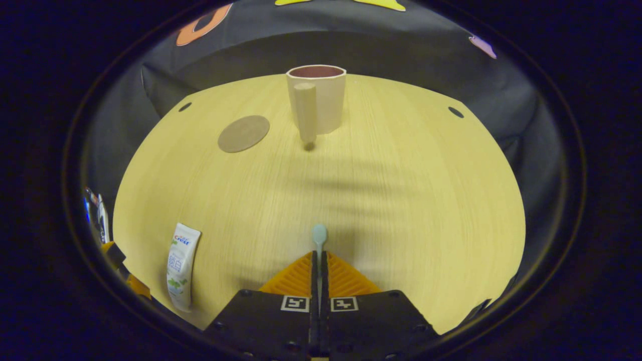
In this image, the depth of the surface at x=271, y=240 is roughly 0.156 m.
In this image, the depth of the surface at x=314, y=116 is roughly 0.169 m.
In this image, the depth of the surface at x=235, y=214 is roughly 0.169 m.
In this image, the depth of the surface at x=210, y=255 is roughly 0.146 m.
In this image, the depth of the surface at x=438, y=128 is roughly 0.239 m.
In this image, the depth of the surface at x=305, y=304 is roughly 0.067 m.
